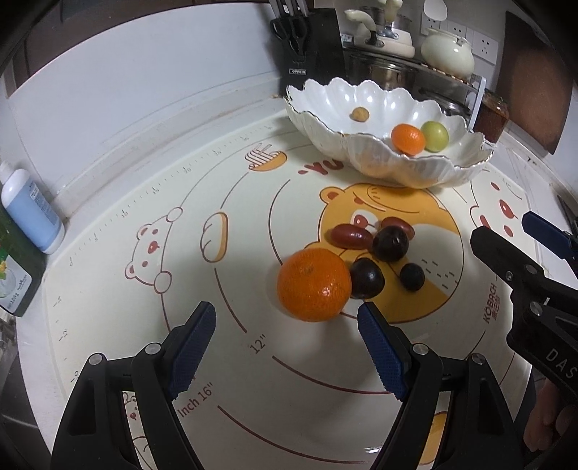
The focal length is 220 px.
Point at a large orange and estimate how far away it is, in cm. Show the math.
Position in the image: (314, 281)
Opposite edges: (277, 289), (351, 280)
Apparent span = sqrt((351 - 277)^2 + (289 - 280)^2) = 75 px
Physical span ≈ 4.4 cm
Distance = focal length * physical span / apparent span = 220 * 4.4 / 75 = 12.9 cm
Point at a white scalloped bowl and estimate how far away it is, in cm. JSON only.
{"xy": [320, 110], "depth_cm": 29.3}
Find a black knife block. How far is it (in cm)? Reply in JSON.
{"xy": [324, 62], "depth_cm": 33.6}
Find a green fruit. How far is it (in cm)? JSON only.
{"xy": [436, 134], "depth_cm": 23.2}
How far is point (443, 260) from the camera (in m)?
0.162
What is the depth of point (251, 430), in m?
0.098
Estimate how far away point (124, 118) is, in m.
0.239
